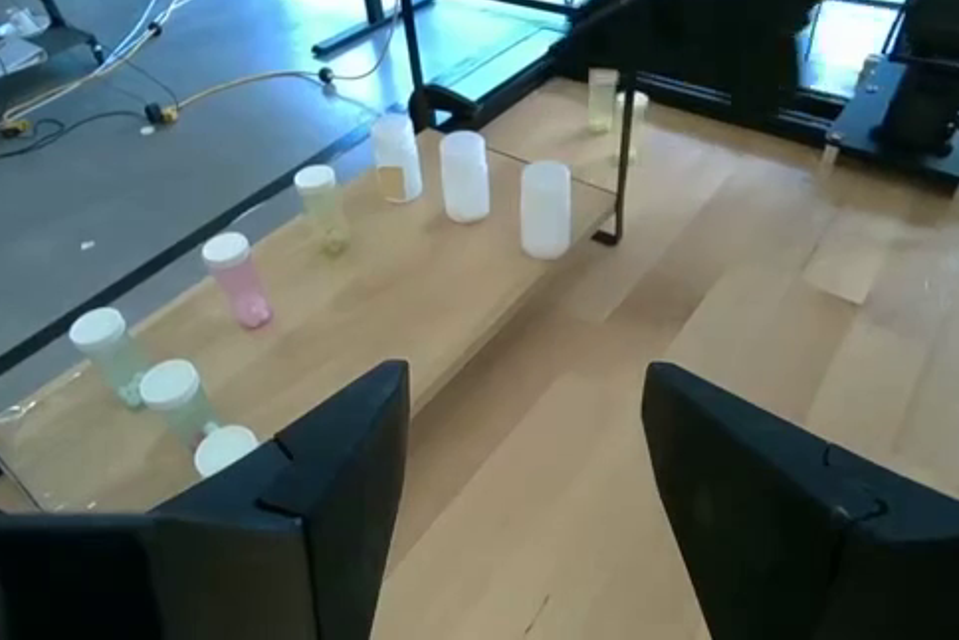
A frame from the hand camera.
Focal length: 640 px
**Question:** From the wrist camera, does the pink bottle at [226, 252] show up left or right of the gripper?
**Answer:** Left.

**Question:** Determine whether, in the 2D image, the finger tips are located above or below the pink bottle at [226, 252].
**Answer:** Below.

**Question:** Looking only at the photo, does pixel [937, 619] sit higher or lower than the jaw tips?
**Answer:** Lower.

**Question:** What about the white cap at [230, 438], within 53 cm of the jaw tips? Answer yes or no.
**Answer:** Yes.

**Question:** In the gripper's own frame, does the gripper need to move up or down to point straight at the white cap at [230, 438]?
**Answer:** Down.

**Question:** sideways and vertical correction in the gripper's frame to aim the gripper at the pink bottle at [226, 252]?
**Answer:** Left: 154 mm and down: 54 mm.

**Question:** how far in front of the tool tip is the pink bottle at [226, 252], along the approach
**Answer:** About 267 mm.

